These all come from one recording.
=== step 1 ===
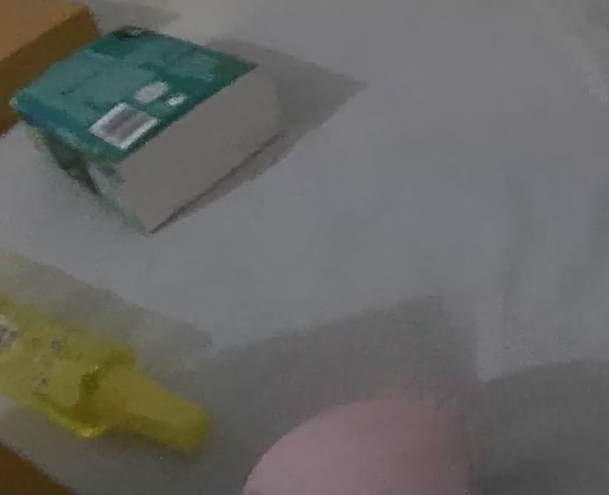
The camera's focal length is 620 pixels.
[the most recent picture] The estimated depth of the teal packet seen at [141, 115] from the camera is 30.1 centimetres.
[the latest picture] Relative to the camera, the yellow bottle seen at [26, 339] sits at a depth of 24.2 centimetres.
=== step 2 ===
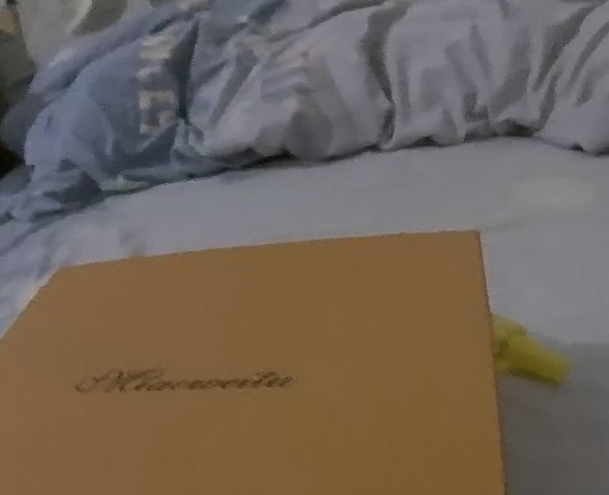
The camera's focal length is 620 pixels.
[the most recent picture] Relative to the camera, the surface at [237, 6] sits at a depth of 132.7 centimetres.
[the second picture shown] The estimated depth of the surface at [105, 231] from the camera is 85.7 centimetres.
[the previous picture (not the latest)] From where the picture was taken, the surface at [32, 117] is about 34.0 centimetres away.
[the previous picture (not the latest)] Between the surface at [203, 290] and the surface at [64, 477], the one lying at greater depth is the surface at [203, 290].
